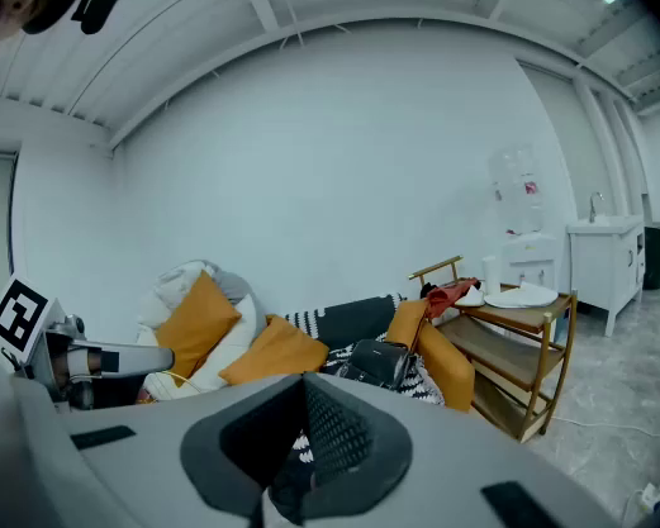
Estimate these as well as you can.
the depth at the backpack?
68 cm
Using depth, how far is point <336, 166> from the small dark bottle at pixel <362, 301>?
The camera can't see the small dark bottle from here.
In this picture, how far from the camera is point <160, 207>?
116 cm
